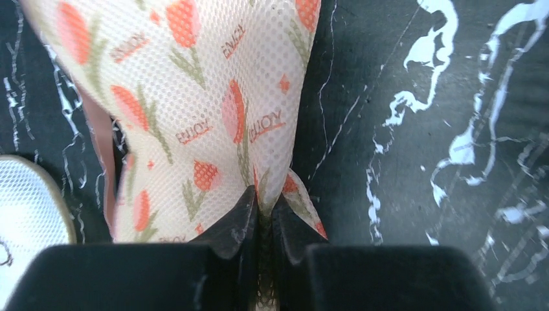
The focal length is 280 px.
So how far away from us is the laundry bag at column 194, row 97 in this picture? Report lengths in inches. Approx. 7.1 inches
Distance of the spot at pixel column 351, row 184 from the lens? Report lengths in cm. Approx. 18.5 centimetres
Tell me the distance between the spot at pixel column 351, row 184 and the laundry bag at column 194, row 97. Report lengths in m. Approx. 0.117 metres
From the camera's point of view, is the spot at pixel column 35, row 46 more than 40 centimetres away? No
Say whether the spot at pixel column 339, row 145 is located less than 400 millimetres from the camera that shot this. Yes
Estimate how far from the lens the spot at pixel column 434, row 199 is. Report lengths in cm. Approx. 17.2 centimetres
